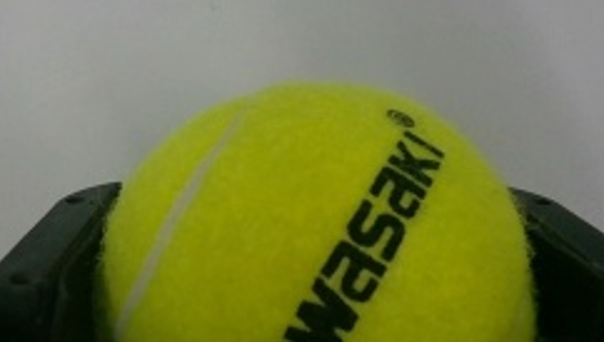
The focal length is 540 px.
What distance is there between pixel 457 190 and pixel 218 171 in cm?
3.1

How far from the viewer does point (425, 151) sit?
0.238ft

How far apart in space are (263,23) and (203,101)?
26 millimetres

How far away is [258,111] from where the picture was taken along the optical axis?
0.243 ft

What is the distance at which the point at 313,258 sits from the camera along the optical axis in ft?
0.209

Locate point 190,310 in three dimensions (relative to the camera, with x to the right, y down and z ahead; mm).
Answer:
(-13, 17, 64)

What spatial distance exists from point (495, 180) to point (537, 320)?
2.4 centimetres

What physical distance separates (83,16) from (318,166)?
9.9cm

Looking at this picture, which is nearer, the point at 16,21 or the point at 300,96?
the point at 300,96

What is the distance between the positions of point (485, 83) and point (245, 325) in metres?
0.114

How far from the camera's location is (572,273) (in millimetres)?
78

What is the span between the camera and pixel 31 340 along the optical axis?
2.50 inches

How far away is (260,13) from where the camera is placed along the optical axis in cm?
14.5

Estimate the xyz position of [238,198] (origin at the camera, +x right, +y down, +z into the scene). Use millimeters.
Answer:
(-8, 3, 67)

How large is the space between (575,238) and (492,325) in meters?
0.023

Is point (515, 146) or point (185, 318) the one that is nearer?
point (185, 318)

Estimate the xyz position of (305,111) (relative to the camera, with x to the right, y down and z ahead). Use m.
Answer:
(0.000, -0.008, 0.074)

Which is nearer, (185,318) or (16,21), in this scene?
(185,318)

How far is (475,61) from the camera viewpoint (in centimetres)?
15.3

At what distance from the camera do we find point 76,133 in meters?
0.135

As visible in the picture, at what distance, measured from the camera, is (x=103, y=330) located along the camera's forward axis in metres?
0.073
